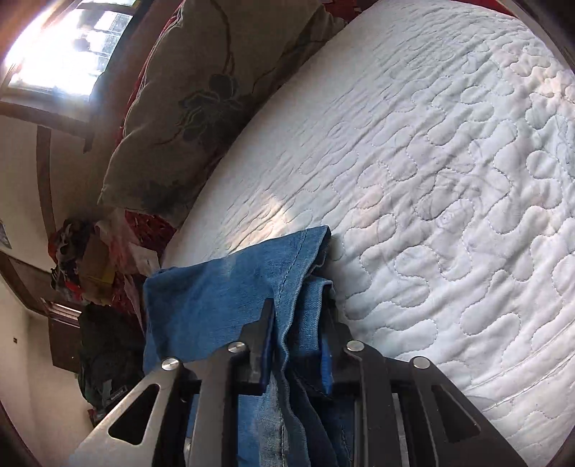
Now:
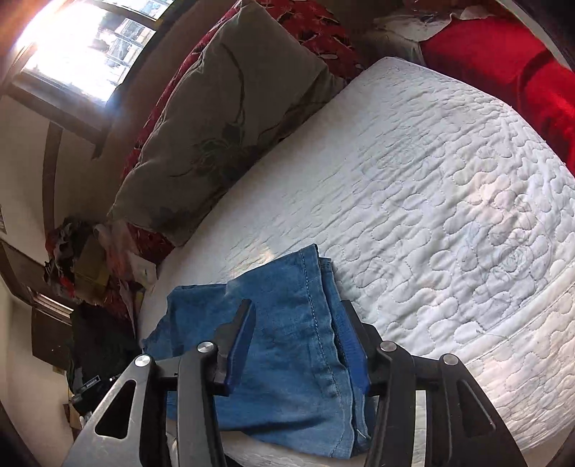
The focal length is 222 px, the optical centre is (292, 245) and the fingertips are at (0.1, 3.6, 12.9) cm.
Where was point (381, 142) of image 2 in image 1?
[406, 47]
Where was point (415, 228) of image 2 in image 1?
[490, 123]
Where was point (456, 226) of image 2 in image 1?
[540, 119]
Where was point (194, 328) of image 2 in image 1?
[173, 318]
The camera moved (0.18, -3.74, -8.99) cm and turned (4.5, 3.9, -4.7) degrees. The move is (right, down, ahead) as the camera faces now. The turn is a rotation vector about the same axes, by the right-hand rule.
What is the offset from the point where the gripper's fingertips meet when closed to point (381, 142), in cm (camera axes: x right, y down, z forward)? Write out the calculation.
Same point in image 1: (406, 47)
Lens distortion: too large to triangulate
Depth: about 23.1 cm
Right of the camera: about 10.8 cm
Down from the camera: about -12.5 cm
From the fingertips = (right, down, depth) - fingertips = (10.8, -12.5, 23.1) - (0.1, 3.6, 12.9) = (10.7, -16.1, 10.2) cm
Between the fingers? no
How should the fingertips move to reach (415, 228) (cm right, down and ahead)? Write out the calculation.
Same point in image 1: (490, 123)
Lens distortion: too large to triangulate
Depth: about 17.0 cm
Right of the camera: about 10.7 cm
Down from the camera: about -1.5 cm
From the fingertips = (right, down, depth) - fingertips = (10.7, -1.5, 17.0) - (0.1, 3.6, 12.9) = (10.6, -5.1, 4.1) cm
Between the fingers? no
